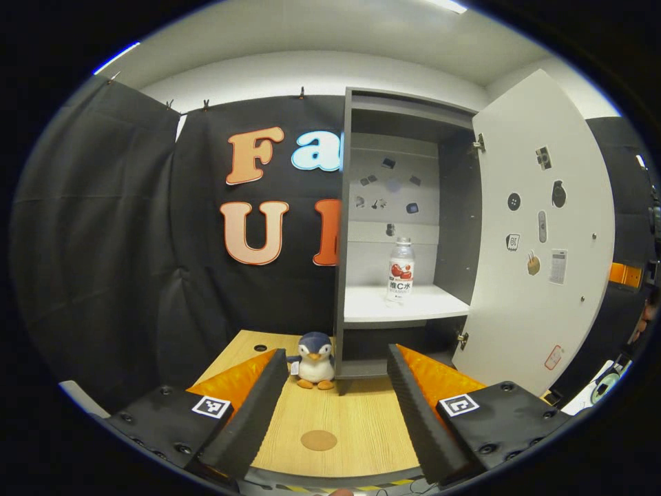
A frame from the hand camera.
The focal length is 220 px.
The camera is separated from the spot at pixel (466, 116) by 17.5 inches.
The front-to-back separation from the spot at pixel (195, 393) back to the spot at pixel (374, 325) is 28.7 inches.
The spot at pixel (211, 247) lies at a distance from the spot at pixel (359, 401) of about 38.5 inches.
